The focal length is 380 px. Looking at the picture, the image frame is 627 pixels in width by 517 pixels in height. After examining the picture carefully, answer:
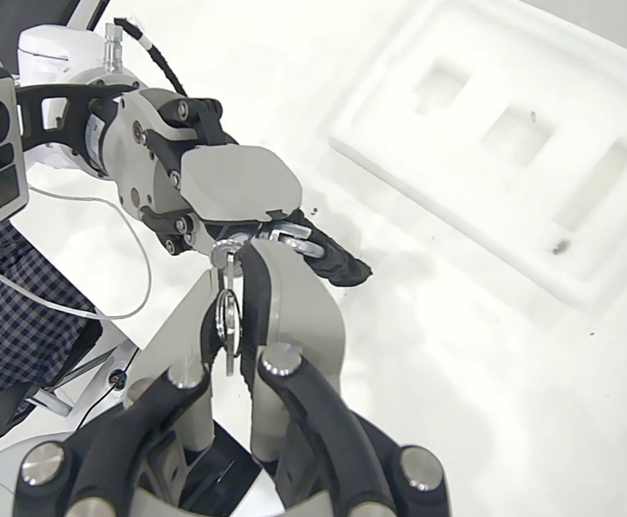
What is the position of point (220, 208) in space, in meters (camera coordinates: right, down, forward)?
(-0.039, -0.021, 0.153)

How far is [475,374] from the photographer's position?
1.392 ft

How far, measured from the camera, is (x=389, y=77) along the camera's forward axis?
0.43 meters

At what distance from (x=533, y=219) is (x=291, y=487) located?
1.271ft

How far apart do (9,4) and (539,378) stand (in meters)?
1.41

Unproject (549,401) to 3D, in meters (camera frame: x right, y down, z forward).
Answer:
(0.238, 0.144, 0.409)

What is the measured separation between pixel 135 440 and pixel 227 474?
2.893 feet

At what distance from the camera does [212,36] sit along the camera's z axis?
0.51 meters

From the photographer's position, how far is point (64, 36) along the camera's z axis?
24.8 centimetres

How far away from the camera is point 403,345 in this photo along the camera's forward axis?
0.44 meters

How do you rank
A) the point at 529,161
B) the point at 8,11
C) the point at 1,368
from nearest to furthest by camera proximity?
the point at 529,161 → the point at 1,368 → the point at 8,11

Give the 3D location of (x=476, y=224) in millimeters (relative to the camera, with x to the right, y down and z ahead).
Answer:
(159, -34, 400)

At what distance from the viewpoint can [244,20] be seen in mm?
499

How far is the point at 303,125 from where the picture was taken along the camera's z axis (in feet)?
1.57

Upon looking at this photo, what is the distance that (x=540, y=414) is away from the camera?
410mm

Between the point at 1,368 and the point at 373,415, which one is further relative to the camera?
the point at 1,368

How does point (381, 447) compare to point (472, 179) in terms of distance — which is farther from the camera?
point (472, 179)

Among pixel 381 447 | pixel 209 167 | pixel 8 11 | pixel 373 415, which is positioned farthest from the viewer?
pixel 8 11

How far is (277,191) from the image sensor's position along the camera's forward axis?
0.17 meters

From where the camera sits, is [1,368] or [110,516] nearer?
[110,516]

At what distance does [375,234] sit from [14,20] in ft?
3.70

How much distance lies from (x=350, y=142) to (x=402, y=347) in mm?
234

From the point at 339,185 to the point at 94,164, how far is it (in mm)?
290
